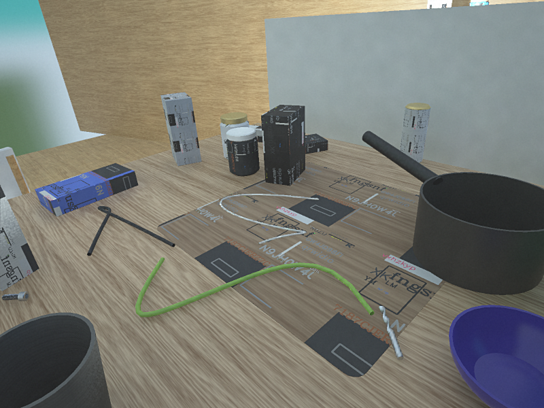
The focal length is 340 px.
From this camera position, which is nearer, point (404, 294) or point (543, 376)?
point (543, 376)

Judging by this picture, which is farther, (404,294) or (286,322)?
(404,294)

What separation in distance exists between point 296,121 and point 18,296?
0.551 meters

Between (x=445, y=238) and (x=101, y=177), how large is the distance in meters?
0.677

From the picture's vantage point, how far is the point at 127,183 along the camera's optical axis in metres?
0.769

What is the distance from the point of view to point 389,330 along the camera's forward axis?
386 millimetres

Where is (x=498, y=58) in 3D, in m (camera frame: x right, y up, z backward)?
(0.472, 0.304, -0.720)

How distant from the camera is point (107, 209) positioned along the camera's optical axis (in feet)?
2.256

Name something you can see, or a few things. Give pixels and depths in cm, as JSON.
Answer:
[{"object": "jar", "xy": [243, 151], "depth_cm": 77.0}, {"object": "box", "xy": [283, 143], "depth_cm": 70.3}]

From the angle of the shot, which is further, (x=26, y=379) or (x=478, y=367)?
(x=478, y=367)

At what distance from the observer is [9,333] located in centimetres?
27.6

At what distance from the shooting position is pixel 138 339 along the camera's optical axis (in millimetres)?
400

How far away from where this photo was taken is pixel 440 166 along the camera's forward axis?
0.792 metres

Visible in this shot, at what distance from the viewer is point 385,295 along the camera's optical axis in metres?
0.441

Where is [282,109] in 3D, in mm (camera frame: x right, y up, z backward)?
(22, 201, -731)

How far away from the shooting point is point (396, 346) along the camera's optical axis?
365 mm

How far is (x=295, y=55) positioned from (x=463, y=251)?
0.861 m

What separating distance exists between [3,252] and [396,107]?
2.916 ft
